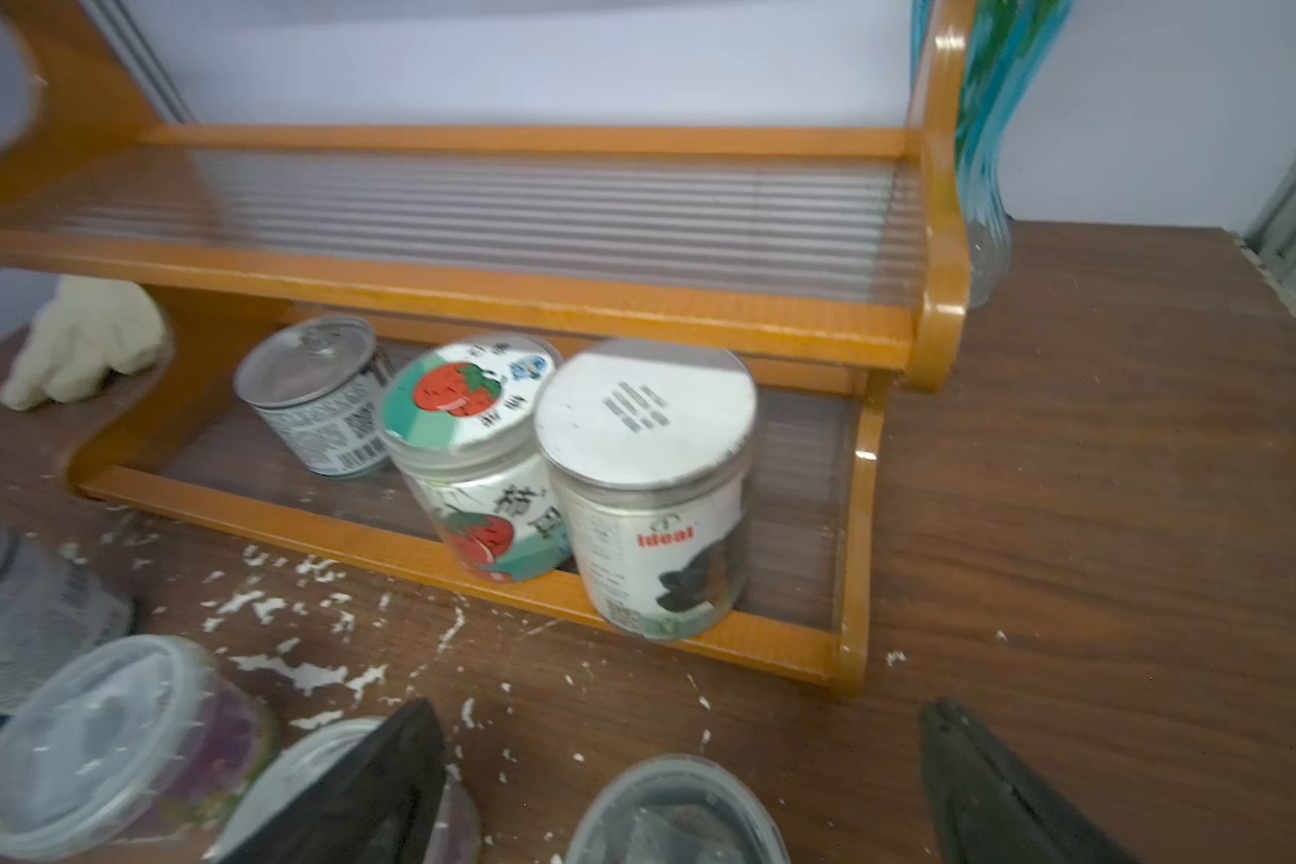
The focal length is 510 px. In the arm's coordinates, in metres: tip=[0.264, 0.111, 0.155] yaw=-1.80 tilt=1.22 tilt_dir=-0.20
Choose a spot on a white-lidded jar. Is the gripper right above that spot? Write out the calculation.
White-lidded jar: at (648, 408)
Going straight down, the gripper lands at: (698, 824)
Error right in the picture ≈ -0.013 m
Error up in the picture ≈ 0.108 m
Picture right, in the arm's axes = (cos(yaw), sin(yaw)) = (cos(-1.80), sin(-1.80)) = (-0.227, -0.974)
Picture up, in the arm's axes = (-sin(yaw), cos(yaw)) = (0.974, -0.227)
Move = error right × picture right + error up × picture up = -0.013 × (-0.227, -0.974) + 0.108 × (0.974, -0.227) = (0.108, -0.012) m
Target = tip + move = (0.264, 0.111) + (0.108, -0.012) = (0.372, 0.099) m
Length of the move = √(0.108² + (-0.012)²) = 0.109 m
Lined up (within 0.02 m)? 0.109 ≥ 0.02, so no
